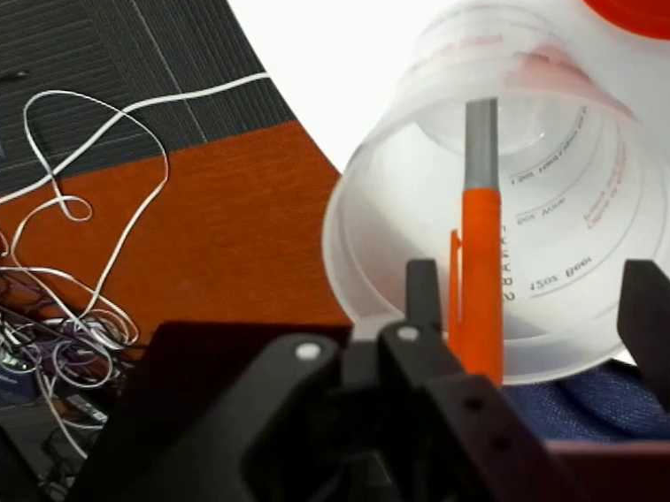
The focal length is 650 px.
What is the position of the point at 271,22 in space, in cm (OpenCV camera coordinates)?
(-2.5, -9.1, 26.0)

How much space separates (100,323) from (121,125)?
460mm

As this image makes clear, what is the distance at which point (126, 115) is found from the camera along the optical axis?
1.06 metres

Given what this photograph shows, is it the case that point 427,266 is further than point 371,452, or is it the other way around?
point 427,266

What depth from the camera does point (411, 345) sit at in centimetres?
12.0

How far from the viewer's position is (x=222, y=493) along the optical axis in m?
0.09

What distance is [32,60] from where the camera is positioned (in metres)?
1.04

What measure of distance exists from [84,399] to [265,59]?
135.0cm

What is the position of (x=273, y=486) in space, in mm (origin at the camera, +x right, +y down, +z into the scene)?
(-9, 34, 98)

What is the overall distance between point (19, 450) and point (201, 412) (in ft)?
2.37

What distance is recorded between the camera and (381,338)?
0.407ft

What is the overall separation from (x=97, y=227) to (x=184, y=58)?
38.4 cm

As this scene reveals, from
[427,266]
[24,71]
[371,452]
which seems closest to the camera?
[371,452]

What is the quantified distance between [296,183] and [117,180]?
1.004 ft

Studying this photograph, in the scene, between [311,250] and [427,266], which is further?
[311,250]

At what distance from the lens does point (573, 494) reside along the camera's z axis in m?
0.07

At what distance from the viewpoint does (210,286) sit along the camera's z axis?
49.13 inches

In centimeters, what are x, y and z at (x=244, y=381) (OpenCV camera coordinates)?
(-1.5, 2.2, 11.3)

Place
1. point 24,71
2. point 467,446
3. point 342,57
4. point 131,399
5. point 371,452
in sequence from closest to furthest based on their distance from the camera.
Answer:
point 467,446, point 371,452, point 342,57, point 24,71, point 131,399

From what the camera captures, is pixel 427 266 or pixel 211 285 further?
pixel 211 285

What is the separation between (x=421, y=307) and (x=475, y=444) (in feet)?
0.17

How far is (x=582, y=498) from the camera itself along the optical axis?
0.245ft

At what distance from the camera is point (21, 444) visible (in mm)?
1628
